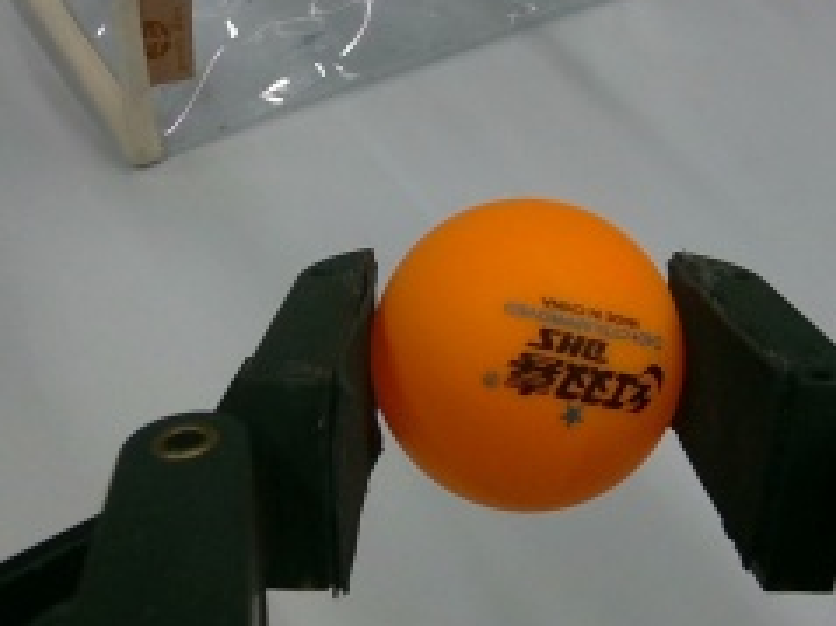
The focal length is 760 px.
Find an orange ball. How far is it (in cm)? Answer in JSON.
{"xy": [526, 340], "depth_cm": 6.8}
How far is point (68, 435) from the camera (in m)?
0.211
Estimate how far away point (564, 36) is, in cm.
34.2
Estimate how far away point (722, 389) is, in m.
0.078
